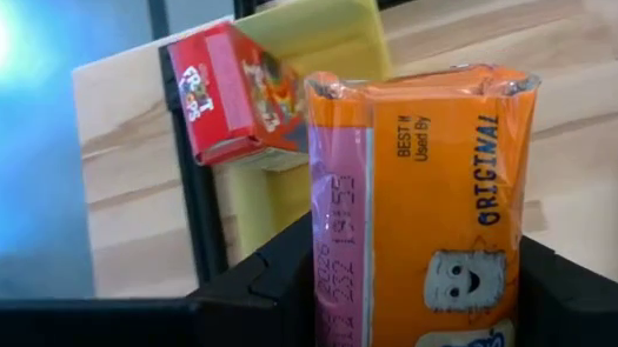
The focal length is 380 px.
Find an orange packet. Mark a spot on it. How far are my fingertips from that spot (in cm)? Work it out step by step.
Where the fingertips would meet: at (394, 221), depth ≈ 11.0 cm
Orange packet: at (419, 138), depth ≈ 6.0 cm
Ahead = object depth - fingertip depth = 6.0 - 11.0 = -5.0 cm
Right of the fingertips ≈ -0.1 cm
Down from the fingertips ≈ -2.2 cm
Straight-line distance = sqrt(ahead^2 + right^2 + down^2) = sqrt((-5.0)^2 + (-0.1)^2 + (-2.2)^2) = 5.5 cm
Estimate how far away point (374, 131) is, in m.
0.061
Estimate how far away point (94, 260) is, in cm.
35.1
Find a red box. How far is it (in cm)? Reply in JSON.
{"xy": [241, 89], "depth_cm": 20.4}
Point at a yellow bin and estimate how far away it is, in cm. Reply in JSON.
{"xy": [320, 32], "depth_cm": 31.0}
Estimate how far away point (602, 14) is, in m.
0.293
